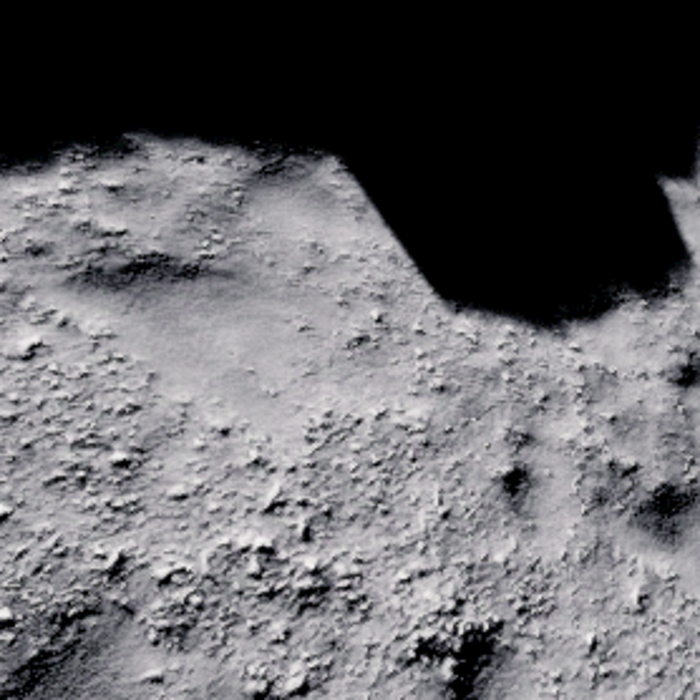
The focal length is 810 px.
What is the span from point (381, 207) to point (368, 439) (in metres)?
2.36

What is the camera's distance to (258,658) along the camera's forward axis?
410cm

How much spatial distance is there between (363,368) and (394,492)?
0.94 m

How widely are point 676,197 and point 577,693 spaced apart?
6.35m

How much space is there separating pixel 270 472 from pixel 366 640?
1.08 meters

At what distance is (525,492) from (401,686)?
5.55 feet

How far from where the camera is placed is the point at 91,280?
5111 millimetres

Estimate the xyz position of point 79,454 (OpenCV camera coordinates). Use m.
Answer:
(-1.41, 0.54, 4.39)

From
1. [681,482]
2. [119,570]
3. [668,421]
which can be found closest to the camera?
[119,570]

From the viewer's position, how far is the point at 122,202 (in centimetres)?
561

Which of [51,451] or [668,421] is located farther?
[668,421]

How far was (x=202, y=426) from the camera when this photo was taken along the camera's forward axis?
15.7 ft

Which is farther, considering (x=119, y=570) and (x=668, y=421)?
(x=668, y=421)

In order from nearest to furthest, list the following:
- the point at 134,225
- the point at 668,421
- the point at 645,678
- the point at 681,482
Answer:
the point at 645,678
the point at 134,225
the point at 681,482
the point at 668,421

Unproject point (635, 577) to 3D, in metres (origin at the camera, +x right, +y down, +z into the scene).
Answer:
(1.96, 1.54, 5.42)

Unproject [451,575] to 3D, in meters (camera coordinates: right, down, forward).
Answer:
(0.62, 1.34, 4.84)

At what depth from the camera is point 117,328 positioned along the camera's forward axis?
497 centimetres

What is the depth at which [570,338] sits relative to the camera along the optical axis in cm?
675

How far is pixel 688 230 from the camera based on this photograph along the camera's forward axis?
8780 millimetres

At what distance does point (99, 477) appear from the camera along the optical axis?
436cm

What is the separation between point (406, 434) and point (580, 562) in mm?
1426

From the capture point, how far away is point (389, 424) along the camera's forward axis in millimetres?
5362
